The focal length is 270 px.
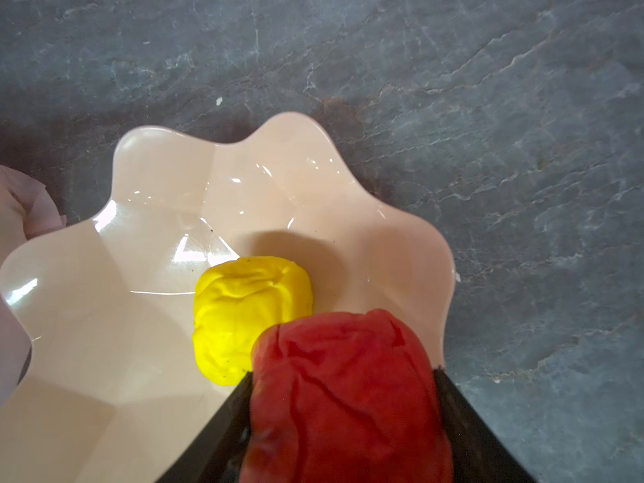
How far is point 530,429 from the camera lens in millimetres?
164

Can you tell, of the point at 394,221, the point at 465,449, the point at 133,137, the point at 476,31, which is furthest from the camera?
the point at 476,31

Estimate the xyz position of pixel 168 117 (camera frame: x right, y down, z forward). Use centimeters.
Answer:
(-13.2, -10.1, 24.3)

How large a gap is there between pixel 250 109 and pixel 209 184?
3.41 inches

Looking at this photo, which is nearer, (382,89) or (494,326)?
(494,326)

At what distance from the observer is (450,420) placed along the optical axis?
0.244ft

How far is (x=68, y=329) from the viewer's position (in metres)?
0.174

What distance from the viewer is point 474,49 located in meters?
0.205

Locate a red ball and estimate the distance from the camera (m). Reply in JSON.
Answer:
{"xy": [347, 397], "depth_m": 0.072}

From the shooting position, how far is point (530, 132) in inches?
7.43

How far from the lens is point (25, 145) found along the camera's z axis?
10.38 inches

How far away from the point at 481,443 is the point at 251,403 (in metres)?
0.059

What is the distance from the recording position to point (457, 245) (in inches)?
7.34

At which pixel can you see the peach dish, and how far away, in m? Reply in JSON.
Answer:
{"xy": [83, 334], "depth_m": 0.178}

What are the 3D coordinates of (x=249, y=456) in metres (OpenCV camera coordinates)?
(-0.017, 0.049, 0.069)

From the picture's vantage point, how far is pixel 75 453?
6.43 inches

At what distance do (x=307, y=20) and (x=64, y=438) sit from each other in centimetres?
31.9

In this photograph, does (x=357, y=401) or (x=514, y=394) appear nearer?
(x=357, y=401)

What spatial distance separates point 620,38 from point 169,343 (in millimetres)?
390

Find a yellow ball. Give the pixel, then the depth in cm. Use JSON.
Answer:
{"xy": [250, 318], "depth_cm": 12.7}
